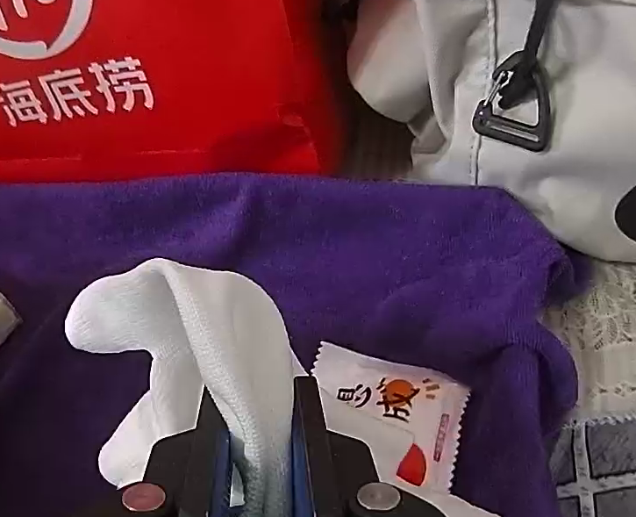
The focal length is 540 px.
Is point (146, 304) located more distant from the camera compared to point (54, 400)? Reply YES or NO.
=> NO
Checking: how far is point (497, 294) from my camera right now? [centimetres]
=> 19.4 cm
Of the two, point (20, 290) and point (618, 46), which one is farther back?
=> point (20, 290)
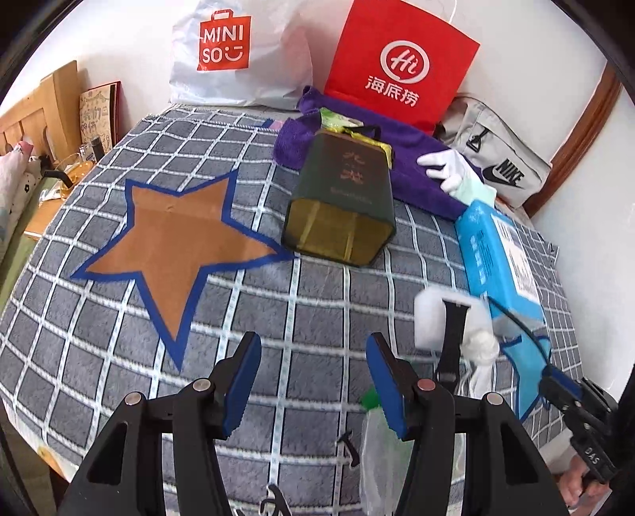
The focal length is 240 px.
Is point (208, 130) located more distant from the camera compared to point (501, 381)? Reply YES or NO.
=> YES
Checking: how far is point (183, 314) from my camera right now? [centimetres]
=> 15.3 cm
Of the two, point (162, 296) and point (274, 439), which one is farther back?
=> point (162, 296)
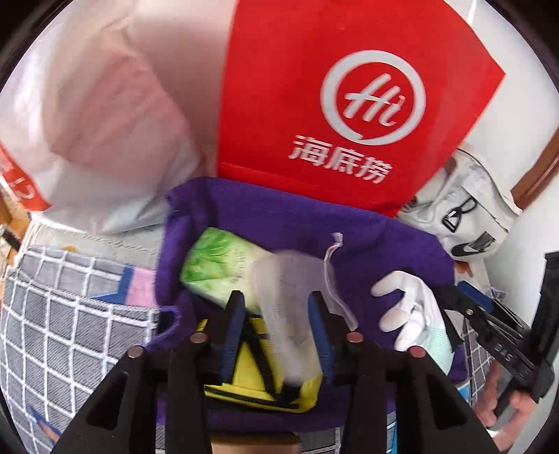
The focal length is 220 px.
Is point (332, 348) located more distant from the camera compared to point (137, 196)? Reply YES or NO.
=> NO
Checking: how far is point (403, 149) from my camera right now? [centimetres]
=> 15.6 cm
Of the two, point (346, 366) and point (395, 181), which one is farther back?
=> point (395, 181)
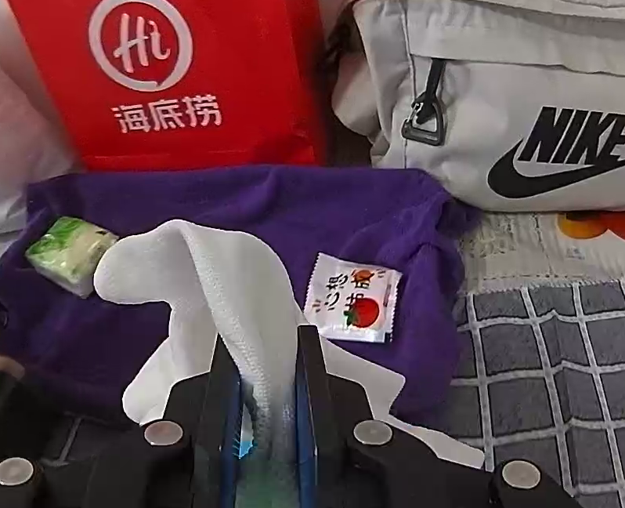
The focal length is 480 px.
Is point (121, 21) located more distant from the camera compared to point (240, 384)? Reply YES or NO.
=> YES
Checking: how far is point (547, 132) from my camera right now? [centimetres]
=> 30.4 cm
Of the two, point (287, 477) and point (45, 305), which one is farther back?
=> point (45, 305)
